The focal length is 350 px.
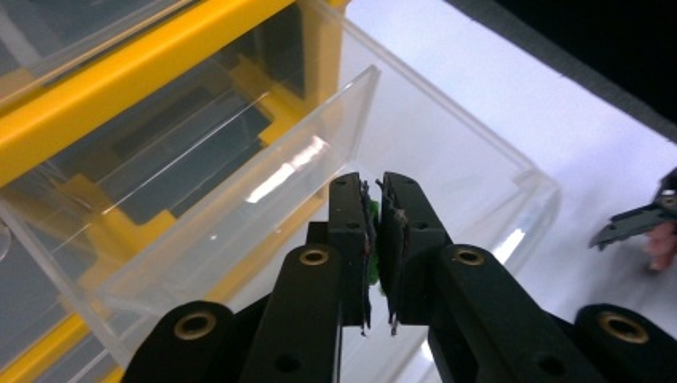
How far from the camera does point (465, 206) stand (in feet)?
0.49

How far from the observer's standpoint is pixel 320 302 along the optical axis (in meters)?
0.06

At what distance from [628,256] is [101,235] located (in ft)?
1.30

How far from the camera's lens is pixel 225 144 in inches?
7.57

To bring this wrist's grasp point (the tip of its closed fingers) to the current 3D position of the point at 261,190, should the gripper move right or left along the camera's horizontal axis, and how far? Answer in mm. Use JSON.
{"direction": "left", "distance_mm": 38}

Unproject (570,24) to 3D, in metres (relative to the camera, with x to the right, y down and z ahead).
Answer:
(0.776, -0.560, 1.149)

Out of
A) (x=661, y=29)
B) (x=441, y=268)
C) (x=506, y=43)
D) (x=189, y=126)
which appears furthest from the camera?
(x=661, y=29)

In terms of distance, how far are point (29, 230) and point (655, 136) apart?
19.90 inches

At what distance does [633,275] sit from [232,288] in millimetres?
341

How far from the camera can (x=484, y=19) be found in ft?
4.17

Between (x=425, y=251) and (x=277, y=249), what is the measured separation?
21.9cm

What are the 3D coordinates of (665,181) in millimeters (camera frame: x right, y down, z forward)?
(213, -7, 225)

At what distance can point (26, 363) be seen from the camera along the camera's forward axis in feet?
0.47

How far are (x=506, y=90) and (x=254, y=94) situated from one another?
0.985ft

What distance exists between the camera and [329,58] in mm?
146

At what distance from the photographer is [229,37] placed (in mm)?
111

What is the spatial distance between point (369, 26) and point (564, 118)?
0.24 metres

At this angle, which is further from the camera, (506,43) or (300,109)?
(506,43)

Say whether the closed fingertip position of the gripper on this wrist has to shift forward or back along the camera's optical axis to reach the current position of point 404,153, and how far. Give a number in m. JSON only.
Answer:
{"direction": "forward", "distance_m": 0.040}

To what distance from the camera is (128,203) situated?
17.2cm

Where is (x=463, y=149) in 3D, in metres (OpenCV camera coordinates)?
(0.045, -0.015, 0.125)

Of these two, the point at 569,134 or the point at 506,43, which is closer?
the point at 569,134

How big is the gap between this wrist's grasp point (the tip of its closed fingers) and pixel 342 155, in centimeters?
6.5

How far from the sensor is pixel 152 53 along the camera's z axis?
95mm

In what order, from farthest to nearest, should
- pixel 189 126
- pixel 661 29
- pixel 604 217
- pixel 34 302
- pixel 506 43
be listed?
pixel 661 29 → pixel 506 43 → pixel 604 217 → pixel 189 126 → pixel 34 302

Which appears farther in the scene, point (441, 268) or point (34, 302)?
point (34, 302)

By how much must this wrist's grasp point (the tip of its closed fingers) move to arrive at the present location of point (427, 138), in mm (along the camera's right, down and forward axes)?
(25, -28, 22)
